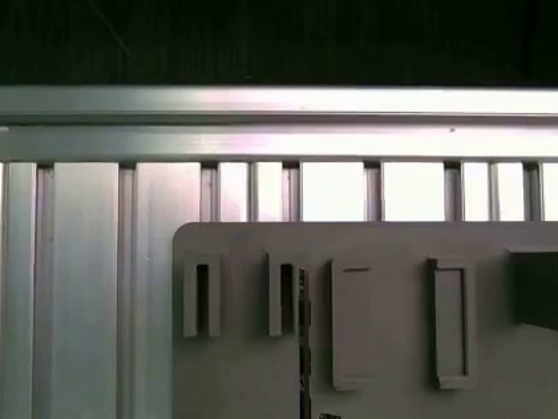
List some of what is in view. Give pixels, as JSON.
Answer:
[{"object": "memory stick", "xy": [304, 339]}]

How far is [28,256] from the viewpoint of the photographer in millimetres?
246

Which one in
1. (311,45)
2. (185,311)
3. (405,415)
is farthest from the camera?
(311,45)

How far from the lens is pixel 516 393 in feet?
0.803

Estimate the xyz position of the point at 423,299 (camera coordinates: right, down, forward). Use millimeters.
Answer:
(68, 42, 246)

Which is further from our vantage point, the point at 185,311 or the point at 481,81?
the point at 481,81

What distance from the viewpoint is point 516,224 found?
25.1 cm

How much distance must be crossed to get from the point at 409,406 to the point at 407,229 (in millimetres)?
82

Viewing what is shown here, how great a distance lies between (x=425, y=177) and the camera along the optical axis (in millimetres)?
258

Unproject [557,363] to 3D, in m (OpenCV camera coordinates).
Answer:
(0.132, 0.073, 0.247)

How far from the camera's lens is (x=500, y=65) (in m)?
1.078

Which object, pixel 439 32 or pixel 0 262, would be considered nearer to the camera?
pixel 0 262

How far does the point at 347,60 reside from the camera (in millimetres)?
1063

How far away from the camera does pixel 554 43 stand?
3.577 feet

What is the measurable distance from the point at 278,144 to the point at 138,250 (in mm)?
84

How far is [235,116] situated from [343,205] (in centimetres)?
6.8

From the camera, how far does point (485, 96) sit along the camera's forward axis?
0.262 m

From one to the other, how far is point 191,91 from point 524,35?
1.038 meters
